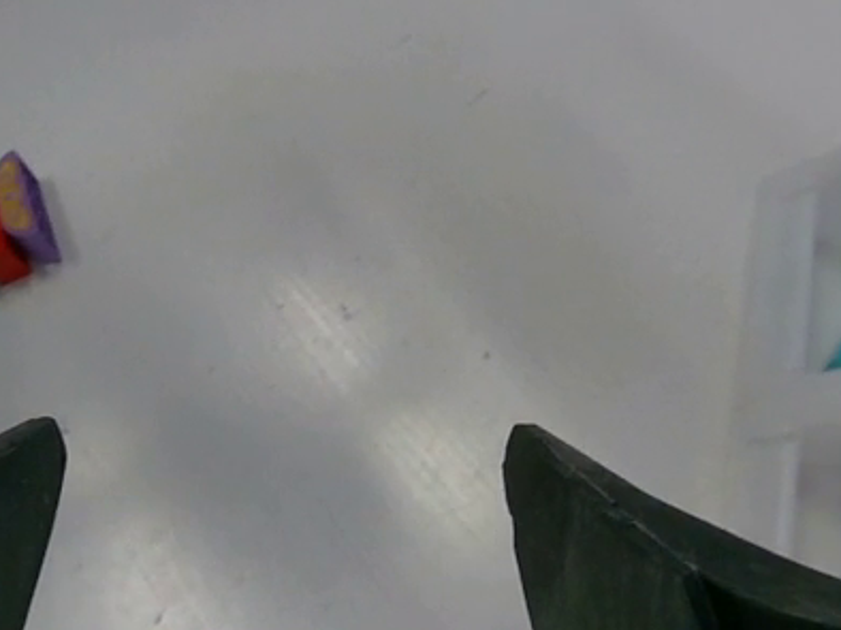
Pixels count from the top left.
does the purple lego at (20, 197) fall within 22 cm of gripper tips No.
